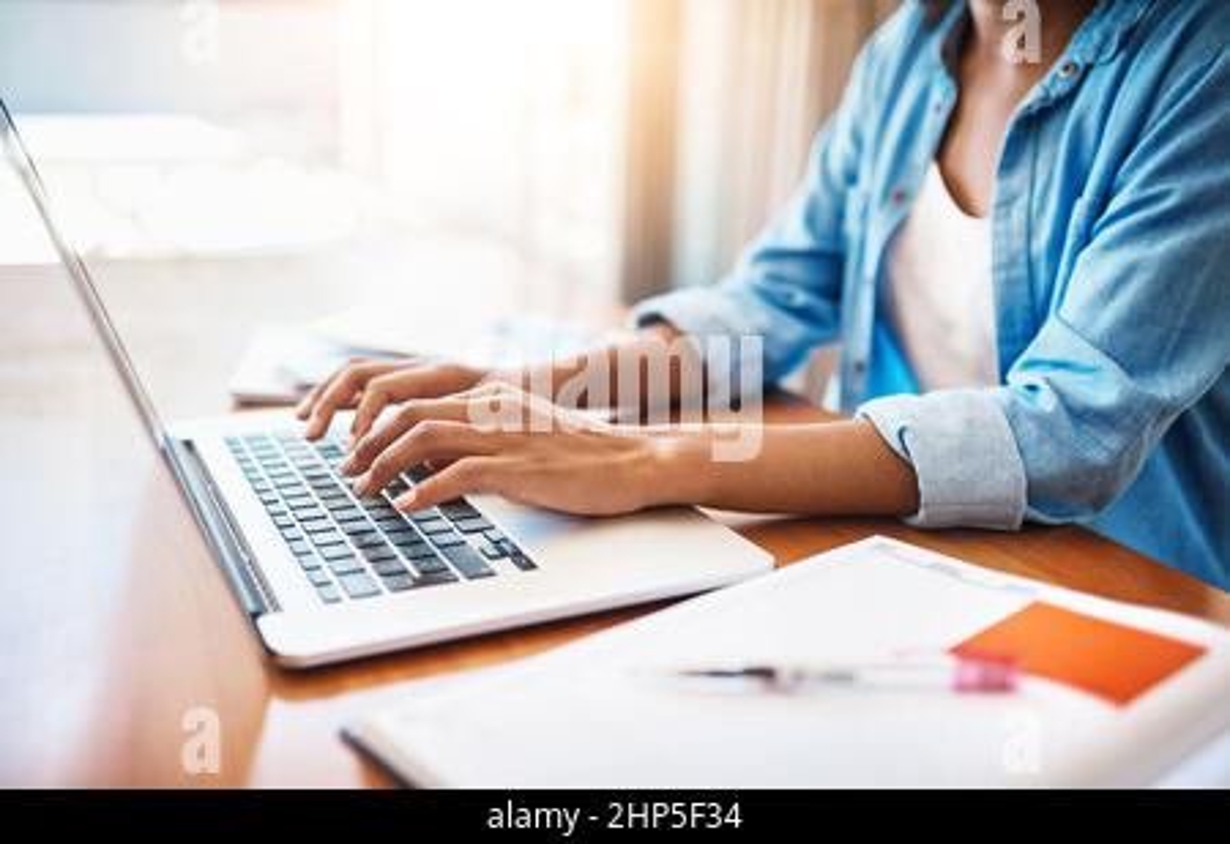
Input: What width must the gripper clear to close on the pen @ (867, 676)? Use cm.
Output: 1.0
Input: how far is it the laptop keyboard @ (364, 525) to the pen @ (867, 676)
Use cm.
Output: 29.3
Input: closer one? the pen @ (867, 676) / the laptop keyboard @ (364, 525)
Output: pen
Input: Could you tell me how long the pen @ (867, 676) is in the real world? Use cm.
Output: 14.7
